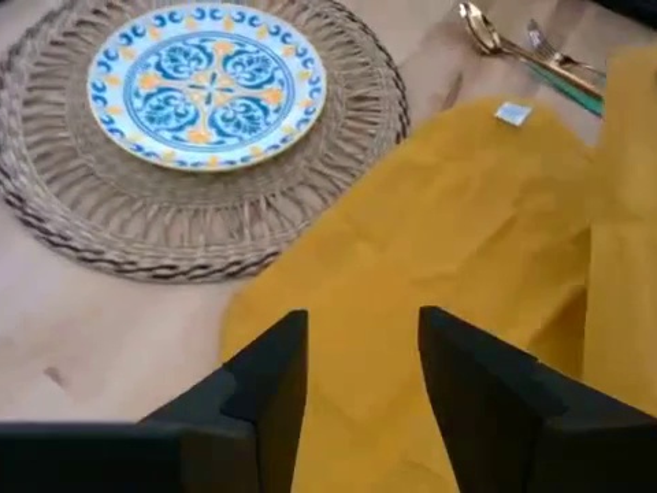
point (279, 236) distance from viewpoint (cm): 35
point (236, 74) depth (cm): 42
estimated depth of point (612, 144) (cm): 30
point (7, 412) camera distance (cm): 28
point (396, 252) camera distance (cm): 36
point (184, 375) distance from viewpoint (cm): 30
